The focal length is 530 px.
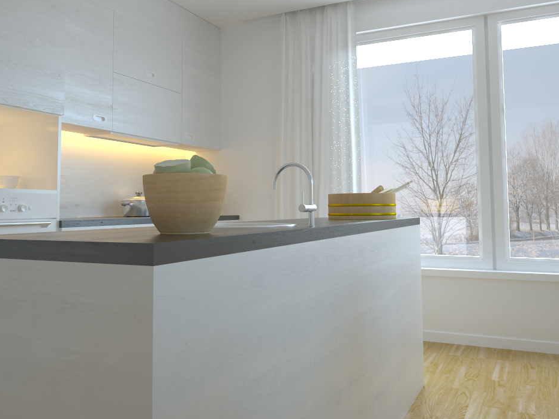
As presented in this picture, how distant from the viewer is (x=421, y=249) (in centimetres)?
420

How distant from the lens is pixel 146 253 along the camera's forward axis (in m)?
0.95

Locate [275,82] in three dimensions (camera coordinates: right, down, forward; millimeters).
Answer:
(-35, -1128, 4642)

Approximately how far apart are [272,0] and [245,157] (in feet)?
4.53

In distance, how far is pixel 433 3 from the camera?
4.05 m

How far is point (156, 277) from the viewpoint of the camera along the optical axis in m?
0.95

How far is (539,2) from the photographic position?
12.2 feet

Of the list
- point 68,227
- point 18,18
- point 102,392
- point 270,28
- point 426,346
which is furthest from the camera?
point 270,28

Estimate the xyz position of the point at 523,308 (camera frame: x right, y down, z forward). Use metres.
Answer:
(1.72, 0.69, 3.81)

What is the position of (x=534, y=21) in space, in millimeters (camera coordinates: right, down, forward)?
(1878, -1384, 3825)

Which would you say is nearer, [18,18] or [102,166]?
[18,18]

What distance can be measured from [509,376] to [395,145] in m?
1.88

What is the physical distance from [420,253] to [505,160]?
1.35 meters

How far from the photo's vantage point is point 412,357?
284 cm

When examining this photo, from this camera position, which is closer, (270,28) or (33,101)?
(33,101)

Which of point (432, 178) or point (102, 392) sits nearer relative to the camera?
point (102, 392)

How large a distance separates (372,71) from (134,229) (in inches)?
129

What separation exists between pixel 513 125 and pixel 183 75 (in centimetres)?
263

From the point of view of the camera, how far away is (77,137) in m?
3.85

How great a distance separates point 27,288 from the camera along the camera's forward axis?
3.53ft

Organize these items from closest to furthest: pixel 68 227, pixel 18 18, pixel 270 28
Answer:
pixel 18 18, pixel 68 227, pixel 270 28

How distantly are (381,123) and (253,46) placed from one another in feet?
4.54

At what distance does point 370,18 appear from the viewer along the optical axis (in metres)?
4.26
